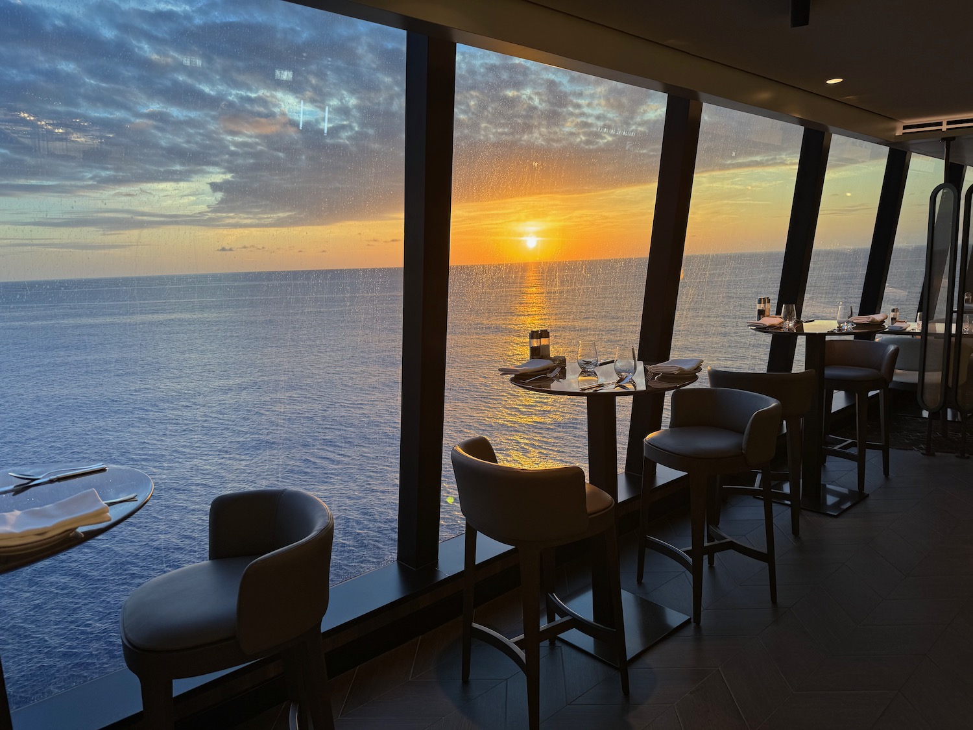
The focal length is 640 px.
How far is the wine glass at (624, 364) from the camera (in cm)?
250.6
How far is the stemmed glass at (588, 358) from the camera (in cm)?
272.9
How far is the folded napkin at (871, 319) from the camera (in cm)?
445.3
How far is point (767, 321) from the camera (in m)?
4.094
